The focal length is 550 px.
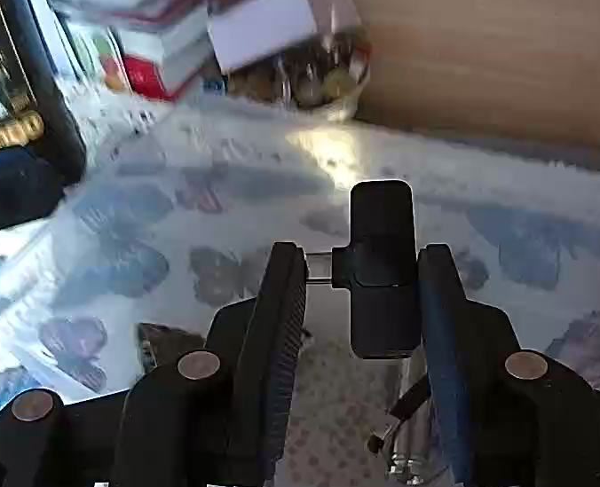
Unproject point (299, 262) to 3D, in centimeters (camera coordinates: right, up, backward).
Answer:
(0.0, -0.4, -11.5)

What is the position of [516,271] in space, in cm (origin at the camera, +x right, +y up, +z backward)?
(10.5, -1.7, -25.6)

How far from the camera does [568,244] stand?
0.853 ft

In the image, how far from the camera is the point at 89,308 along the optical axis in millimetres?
270

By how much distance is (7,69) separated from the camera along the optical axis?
0.281 meters

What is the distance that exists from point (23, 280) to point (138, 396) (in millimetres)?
250

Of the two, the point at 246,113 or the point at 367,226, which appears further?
the point at 246,113

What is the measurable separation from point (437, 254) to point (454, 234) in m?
0.171

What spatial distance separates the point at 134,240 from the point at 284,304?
21.7 cm

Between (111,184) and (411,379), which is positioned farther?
(111,184)

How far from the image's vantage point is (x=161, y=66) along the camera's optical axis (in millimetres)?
310

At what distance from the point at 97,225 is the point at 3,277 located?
67 millimetres

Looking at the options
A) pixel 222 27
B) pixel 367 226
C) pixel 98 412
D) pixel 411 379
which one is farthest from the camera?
pixel 222 27

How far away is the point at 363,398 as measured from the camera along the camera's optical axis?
222 millimetres

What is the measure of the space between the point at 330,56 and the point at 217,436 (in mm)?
284

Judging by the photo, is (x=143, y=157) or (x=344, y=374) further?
(x=143, y=157)

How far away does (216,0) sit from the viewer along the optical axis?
0.301 m

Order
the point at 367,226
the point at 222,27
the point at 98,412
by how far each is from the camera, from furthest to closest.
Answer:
the point at 222,27 → the point at 367,226 → the point at 98,412

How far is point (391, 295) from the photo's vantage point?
119 mm

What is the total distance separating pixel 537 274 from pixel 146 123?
249mm

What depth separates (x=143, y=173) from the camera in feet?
1.074

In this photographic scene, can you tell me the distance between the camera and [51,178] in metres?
0.159

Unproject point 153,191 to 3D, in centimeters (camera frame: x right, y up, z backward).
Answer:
(-8.8, 2.9, -31.9)
